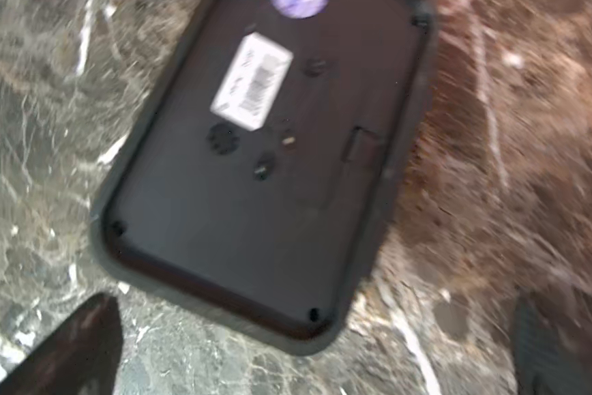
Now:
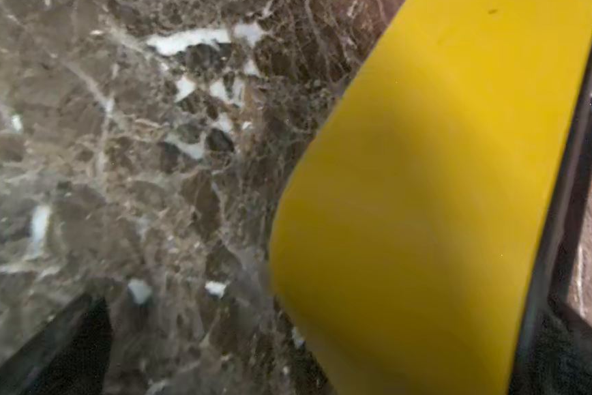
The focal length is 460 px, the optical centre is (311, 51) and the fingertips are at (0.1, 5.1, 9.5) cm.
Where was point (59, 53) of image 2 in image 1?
[61, 191]
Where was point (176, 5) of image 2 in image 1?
[107, 131]
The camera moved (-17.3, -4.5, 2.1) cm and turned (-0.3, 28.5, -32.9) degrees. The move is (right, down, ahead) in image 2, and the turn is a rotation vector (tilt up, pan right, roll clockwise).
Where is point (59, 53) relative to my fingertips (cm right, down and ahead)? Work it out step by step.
Same point in image 1: (61, 191)
Lens distortion: small
Corrected for the turn = (61, 191) rotated by (0.3, -28.5, 32.9) degrees = (-462, -77)
Shift in x = -462 − 59 = -521 px
Pixels from centre = -462 − 311 = -773 px
Depth = (focal length × move right − pixels from centre × move ahead) / shift = (460 × (-17.3) − (-773) × 2.1) / (-521) = (-7958 − (-1623.3)) / (-521) = -6334.7 / (-521) = 12.2 cm
Right of the camera = (x − centre x) × depth / focal length = (59 − 311) × 12.2 / 460 = -6.7 cm
Down from the camera = (y − centre y) × depth / focal length = (53 − 51) × 12.2 / 460 = 0.1 cm
Offset = (right, down, depth) − fingertips = (-6.7, 0.1, 12.2) − (0.1, 5.1, 9.5) = (-6.8, -5.0, 2.7) cm
Would closing now pinch that exact spot? no
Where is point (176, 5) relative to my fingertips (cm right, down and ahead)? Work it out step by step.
Same point in image 1: (107, 131)
Lens distortion: small
Corrected for the turn = (107, 131) rotated by (0.3, -28.5, 32.9) degrees = (-291, -106)
Shift in x = -291 − 176 = -467 px
Pixels from centre = -291 − 311 = -602 px
Depth = (focal length × move right − pixels from centre × move ahead) / shift = (460 × (-17.3) − (-602) × 2.1) / (-467) = (-7958 − (-1264.2)) / (-467) = -6693.8 / (-467) = 14.3 cm
Right of the camera = (x − centre x) × depth / focal length = (176 − 311) × 14.3 / 460 = -4.2 cm
Down from the camera = (y − centre y) × depth / focal length = (5 − 51) × 14.3 / 460 = -1.4 cm
Offset = (right, down, depth) − fingertips = (-4.2, -1.4, 14.3) − (0.1, 5.1, 9.5) = (-4.3, -6.5, 4.8) cm
Would closing now pinch that exact spot? no
